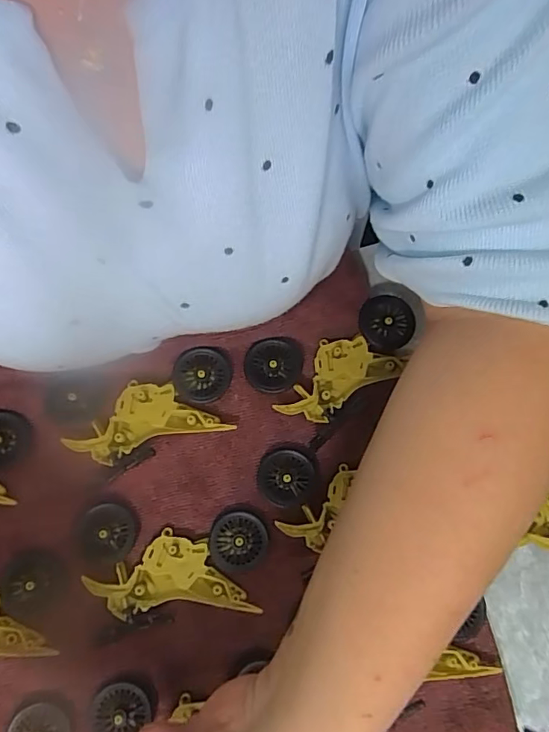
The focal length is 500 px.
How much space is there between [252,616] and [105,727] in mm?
105

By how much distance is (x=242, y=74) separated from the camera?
0.620 ft

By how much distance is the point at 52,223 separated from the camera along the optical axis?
22.0cm

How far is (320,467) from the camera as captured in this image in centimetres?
33.0

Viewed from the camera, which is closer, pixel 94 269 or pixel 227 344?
pixel 94 269

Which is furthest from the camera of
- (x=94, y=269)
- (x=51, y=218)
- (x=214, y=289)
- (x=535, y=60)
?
(x=214, y=289)

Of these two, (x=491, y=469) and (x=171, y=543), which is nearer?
(x=491, y=469)

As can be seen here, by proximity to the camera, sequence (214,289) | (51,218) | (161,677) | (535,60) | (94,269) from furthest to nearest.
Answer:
(161,677) → (214,289) → (94,269) → (51,218) → (535,60)

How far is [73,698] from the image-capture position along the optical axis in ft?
0.976

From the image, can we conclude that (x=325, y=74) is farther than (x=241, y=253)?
No

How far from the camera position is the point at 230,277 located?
26.6 cm

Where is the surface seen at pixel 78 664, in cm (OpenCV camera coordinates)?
(-11.9, 18.1, 30.1)

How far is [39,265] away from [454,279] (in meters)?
0.190

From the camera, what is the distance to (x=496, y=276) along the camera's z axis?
0.208m

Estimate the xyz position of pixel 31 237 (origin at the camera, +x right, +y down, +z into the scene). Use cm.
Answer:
(-10.8, -5.7, 22.2)

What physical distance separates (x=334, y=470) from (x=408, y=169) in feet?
0.633

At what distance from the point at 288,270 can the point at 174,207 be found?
0.246ft

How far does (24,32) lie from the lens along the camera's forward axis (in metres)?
0.168

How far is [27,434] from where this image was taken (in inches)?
12.82

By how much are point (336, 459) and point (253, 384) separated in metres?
0.074

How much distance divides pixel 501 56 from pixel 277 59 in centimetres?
8.0

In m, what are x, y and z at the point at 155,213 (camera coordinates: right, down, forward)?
(-0.054, -0.070, 0.228)

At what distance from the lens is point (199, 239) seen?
24.4 centimetres
